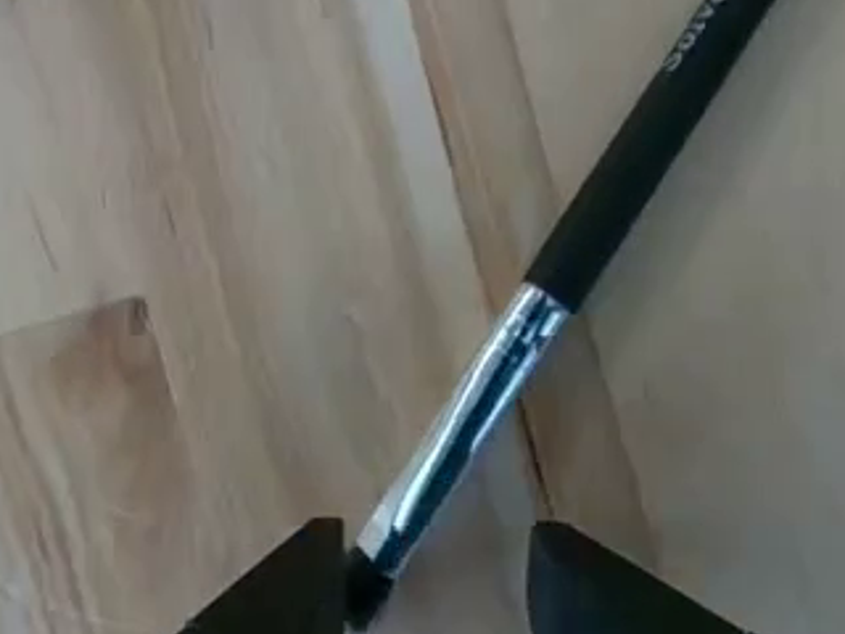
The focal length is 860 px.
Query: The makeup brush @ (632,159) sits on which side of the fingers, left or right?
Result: right
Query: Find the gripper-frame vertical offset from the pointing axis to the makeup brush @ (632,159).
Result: up: 4.9 cm
